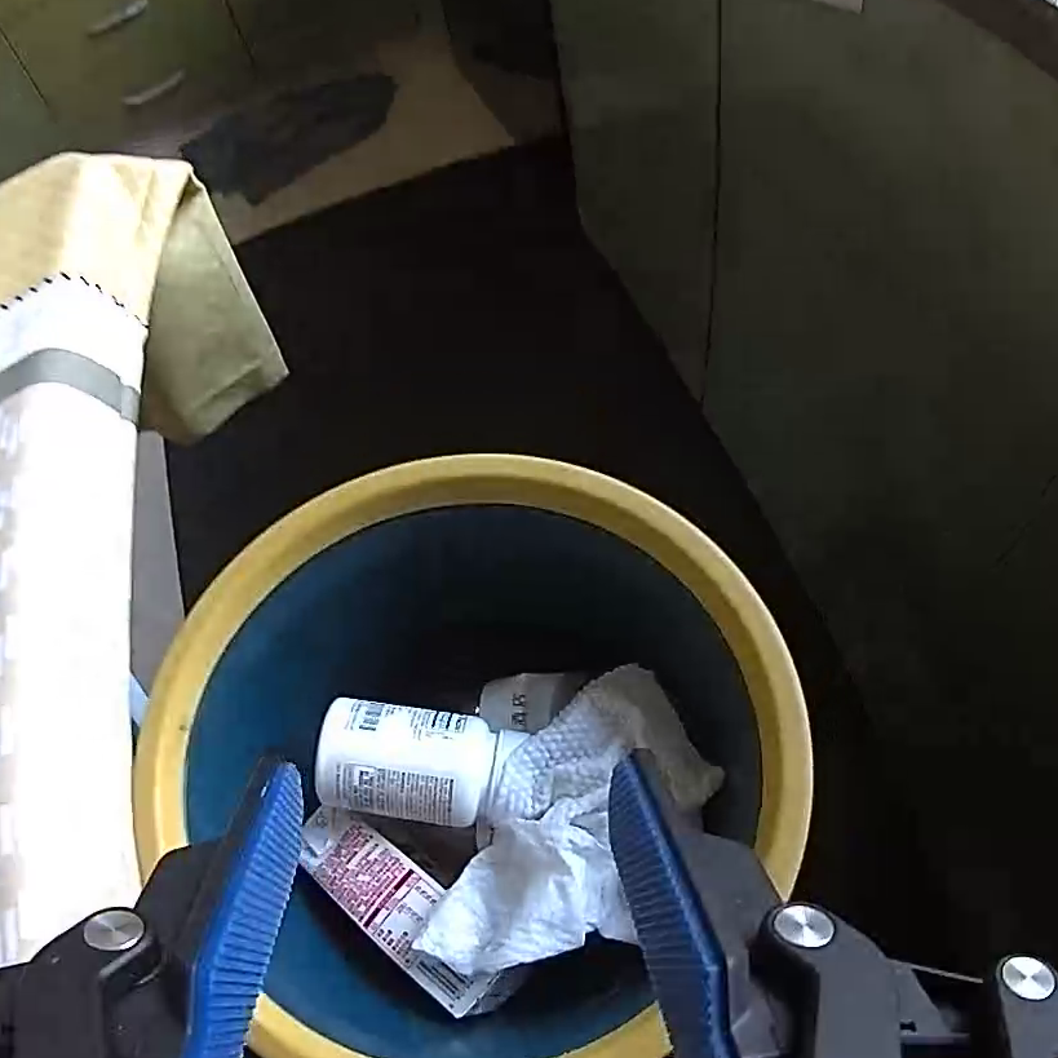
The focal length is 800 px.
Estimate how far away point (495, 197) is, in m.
1.305
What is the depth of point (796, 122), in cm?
46.5
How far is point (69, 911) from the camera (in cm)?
21.4
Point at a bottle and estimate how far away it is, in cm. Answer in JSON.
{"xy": [390, 761], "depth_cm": 30.5}
